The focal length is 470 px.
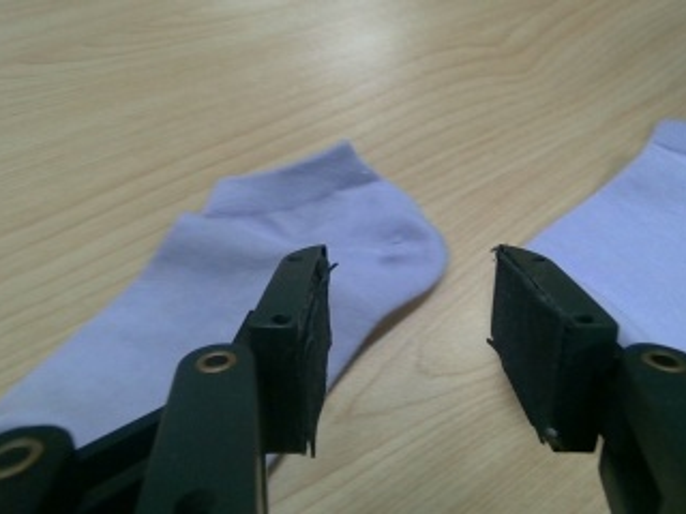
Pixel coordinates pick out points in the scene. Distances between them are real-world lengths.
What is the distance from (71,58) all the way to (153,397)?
190 mm

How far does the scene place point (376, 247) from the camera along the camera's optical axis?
0.179m

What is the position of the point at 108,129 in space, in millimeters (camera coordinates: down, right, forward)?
(-58, -107, 217)

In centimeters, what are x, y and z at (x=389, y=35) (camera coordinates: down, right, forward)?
(-12.1, 2.5, 25.3)

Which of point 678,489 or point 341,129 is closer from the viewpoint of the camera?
point 678,489

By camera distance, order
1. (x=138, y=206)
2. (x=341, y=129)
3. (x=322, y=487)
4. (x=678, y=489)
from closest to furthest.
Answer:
(x=678, y=489) < (x=322, y=487) < (x=138, y=206) < (x=341, y=129)

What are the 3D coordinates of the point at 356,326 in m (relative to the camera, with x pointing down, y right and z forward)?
(0.024, 0.005, 0.158)

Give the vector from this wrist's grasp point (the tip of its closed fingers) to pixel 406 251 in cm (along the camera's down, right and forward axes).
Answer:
(-1.0, 0.9, 6.4)

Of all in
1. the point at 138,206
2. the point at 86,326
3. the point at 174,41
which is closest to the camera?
the point at 86,326

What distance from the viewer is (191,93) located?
0.230 meters

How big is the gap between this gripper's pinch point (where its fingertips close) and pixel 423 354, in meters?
0.057

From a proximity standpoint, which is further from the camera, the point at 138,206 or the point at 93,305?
the point at 138,206

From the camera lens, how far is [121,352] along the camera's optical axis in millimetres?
159

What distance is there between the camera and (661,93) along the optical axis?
0.753ft

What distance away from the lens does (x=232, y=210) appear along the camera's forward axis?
184 millimetres

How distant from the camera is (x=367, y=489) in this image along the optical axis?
0.460 feet

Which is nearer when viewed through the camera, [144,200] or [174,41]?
[144,200]

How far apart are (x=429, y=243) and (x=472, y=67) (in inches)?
4.64

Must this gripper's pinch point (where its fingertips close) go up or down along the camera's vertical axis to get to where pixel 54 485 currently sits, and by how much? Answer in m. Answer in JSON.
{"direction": "down", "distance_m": 0.018}

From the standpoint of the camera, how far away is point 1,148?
21.1 centimetres

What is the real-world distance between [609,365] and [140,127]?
21.4 cm

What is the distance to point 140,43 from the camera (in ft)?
0.818

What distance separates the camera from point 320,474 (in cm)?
14.2

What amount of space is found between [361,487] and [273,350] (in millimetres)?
87

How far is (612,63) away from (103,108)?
10.25 inches

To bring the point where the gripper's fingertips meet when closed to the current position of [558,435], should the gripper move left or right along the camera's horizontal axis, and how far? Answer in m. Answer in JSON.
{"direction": "right", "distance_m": 0.021}

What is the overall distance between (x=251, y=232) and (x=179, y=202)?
4.0cm
